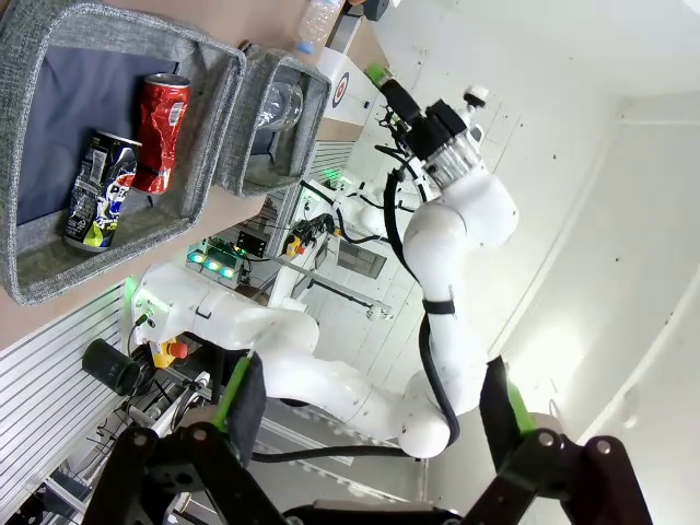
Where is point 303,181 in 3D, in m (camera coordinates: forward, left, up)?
(1.795, 0.242, 0.401)

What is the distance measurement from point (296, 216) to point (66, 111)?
1.63 m

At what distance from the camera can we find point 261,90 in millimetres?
492

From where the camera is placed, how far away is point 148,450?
85 mm

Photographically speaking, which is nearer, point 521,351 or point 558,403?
point 558,403

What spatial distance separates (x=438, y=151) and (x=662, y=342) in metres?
2.09

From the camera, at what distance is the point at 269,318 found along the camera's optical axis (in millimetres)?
807

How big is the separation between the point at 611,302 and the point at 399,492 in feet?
8.49

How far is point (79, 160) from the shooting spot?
30.4 centimetres

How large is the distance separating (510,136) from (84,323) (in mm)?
3571

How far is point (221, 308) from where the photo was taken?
0.78 meters

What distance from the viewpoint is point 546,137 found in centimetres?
327.0

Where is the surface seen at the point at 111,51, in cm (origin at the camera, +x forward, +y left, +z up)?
(27.1, 22.1, 19.5)

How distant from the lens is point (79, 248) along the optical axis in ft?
1.04

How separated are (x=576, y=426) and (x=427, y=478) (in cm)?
205.2

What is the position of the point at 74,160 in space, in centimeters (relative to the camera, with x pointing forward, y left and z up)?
(29.8, 26.4, 10.1)

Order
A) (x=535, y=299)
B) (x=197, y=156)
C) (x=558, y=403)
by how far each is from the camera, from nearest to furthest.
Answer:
(x=197, y=156)
(x=558, y=403)
(x=535, y=299)

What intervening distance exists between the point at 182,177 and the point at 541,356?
3.26m

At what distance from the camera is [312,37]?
695 millimetres

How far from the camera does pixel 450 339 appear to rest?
61.3 centimetres

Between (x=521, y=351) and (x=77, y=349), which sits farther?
(x=521, y=351)

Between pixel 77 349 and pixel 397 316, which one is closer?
pixel 77 349

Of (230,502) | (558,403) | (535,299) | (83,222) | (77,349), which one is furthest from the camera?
(535,299)
